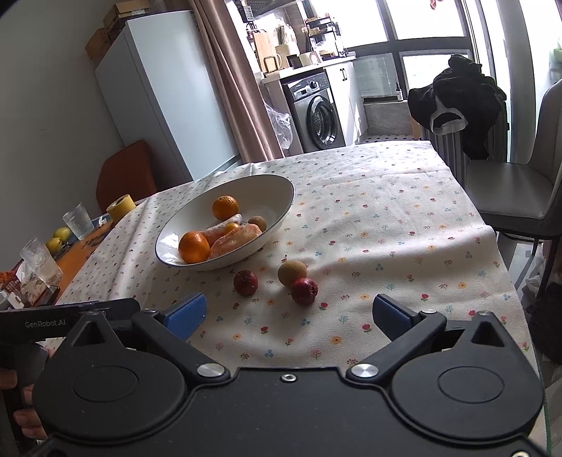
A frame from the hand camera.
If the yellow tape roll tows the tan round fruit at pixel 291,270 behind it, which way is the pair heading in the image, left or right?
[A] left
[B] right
A
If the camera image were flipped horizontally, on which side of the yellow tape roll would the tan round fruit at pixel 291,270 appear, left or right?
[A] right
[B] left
B
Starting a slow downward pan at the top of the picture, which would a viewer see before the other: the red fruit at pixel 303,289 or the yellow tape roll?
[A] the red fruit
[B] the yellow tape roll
B
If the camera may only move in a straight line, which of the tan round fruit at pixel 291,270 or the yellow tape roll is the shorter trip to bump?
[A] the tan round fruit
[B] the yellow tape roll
A
